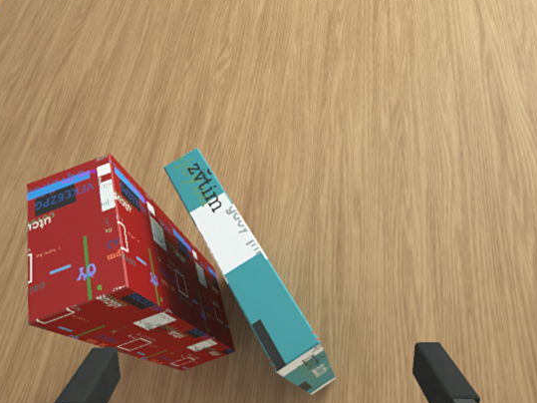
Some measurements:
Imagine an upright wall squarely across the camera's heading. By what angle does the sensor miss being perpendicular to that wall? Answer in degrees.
30°

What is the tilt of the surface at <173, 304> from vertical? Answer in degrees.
0°

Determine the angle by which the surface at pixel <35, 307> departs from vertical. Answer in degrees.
90°

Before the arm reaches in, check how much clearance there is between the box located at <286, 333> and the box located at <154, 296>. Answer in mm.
21 millimetres

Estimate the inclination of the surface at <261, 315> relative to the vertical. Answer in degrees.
90°

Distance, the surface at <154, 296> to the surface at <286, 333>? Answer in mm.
74 millimetres

